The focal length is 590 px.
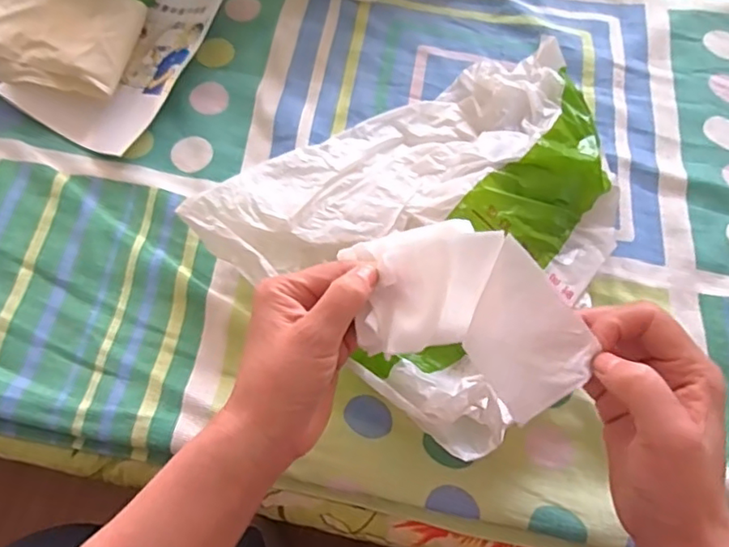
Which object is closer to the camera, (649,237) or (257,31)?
(649,237)

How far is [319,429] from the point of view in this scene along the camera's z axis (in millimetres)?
329

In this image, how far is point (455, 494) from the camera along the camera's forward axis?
1.219 feet

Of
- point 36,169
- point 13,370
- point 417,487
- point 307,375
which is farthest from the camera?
point 36,169

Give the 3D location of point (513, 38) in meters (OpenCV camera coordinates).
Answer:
(0.141, -0.223, 0.559)

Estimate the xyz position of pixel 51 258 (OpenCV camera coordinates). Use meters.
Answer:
(-0.244, -0.012, 0.460)

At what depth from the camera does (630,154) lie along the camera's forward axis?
491 millimetres

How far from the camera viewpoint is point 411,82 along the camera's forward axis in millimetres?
533

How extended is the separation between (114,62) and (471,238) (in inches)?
14.85

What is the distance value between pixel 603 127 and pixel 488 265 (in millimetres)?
271

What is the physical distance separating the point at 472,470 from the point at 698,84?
40.9 cm

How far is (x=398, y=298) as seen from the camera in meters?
0.32

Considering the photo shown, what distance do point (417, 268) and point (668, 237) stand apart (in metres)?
0.25

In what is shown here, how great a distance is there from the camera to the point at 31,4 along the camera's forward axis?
1.781ft

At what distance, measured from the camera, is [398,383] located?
1.189ft

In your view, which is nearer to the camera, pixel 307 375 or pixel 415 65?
pixel 307 375

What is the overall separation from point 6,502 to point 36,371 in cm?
56.4

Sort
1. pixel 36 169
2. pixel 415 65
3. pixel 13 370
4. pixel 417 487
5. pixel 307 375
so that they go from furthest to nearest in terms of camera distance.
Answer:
1. pixel 415 65
2. pixel 36 169
3. pixel 13 370
4. pixel 417 487
5. pixel 307 375

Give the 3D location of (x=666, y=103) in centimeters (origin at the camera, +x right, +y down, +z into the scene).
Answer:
(26.6, -15.1, 52.1)

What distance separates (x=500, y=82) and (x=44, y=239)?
37.7 centimetres

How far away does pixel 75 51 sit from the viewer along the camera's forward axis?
509 millimetres

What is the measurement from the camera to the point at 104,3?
534 millimetres

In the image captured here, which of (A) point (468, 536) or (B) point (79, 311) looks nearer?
(A) point (468, 536)
